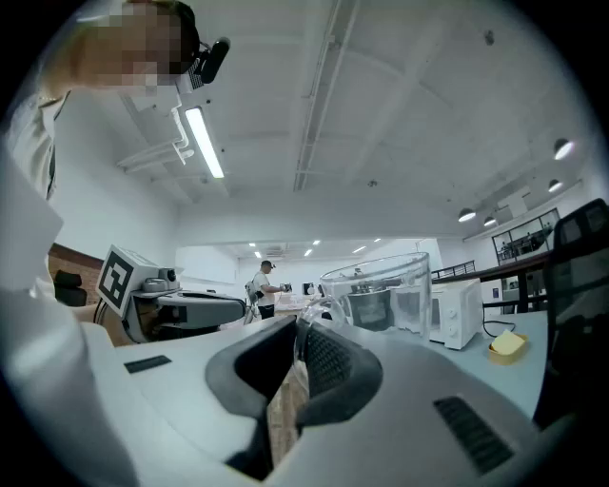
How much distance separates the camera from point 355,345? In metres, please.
0.07 meters
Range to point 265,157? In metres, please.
2.38 meters
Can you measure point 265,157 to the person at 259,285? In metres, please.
2.24 meters
